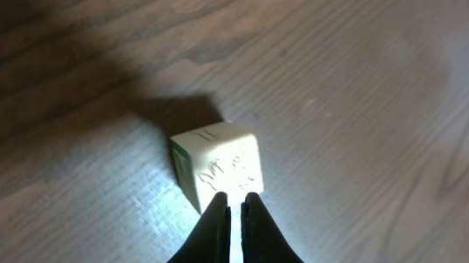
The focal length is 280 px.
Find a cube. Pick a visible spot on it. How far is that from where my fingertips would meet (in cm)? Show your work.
Where the fingertips would meet: pixel (230, 208), depth ≈ 9.5 cm
Cube: pixel (216, 156), depth ≈ 11.4 cm
Forward = object depth − fingertip depth = 11.4 − 9.5 = 1.9 cm
Right of the fingertips ≈ -0.6 cm
Down from the fingertips ≈ -1.4 cm
Total distance = √(forward² + right² + down²) = √(1.9² + (-0.6)² + (-1.4)²) = 2.4 cm
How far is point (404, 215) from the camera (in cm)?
23.7
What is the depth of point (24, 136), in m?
0.107
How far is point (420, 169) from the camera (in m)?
0.239
